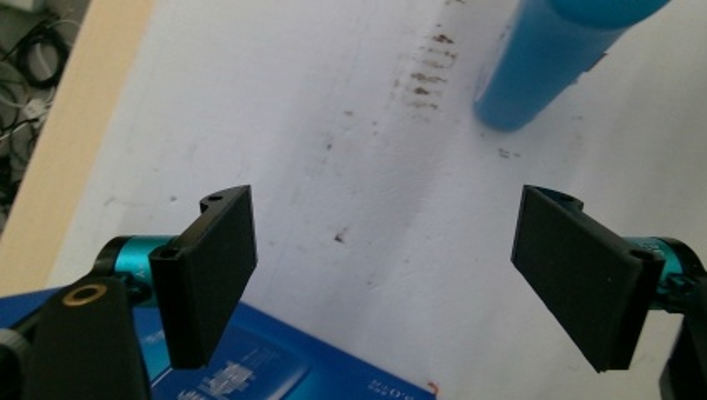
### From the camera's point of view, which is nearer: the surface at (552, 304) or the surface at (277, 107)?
The surface at (552, 304).

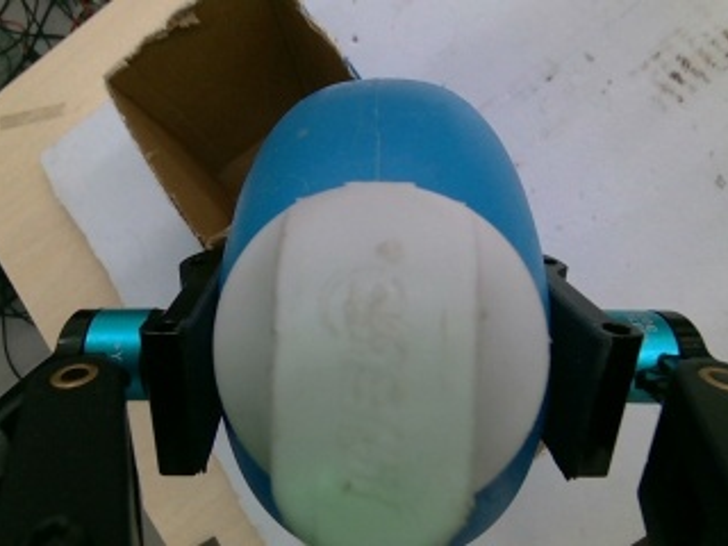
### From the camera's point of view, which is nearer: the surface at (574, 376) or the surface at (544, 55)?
The surface at (574, 376).

